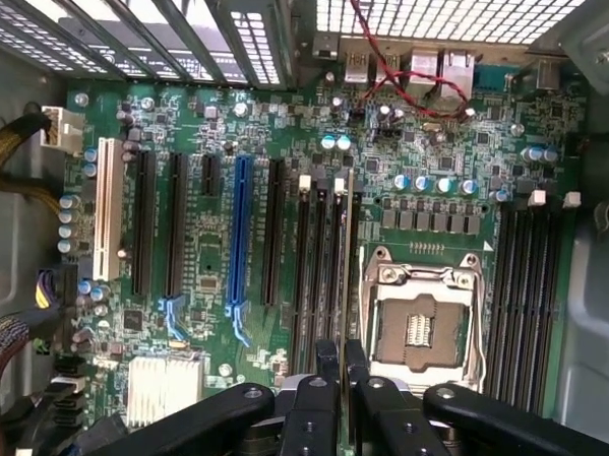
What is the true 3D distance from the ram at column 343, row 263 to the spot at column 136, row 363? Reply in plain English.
Roughly 14.1 centimeters.
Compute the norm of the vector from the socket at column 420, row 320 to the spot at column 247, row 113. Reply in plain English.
~16.7 centimeters
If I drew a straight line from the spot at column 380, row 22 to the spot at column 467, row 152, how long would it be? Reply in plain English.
That's roughly 9.6 centimeters.
